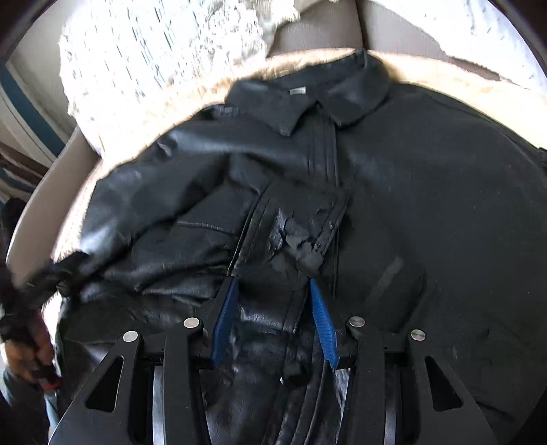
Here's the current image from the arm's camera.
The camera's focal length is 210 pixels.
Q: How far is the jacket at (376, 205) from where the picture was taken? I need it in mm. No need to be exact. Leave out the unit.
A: 133
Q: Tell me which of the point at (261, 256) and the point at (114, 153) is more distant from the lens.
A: point at (114, 153)
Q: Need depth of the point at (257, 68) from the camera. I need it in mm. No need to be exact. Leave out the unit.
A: 214
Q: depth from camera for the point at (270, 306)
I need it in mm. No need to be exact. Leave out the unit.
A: 117
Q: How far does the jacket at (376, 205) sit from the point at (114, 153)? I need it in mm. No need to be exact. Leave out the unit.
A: 463
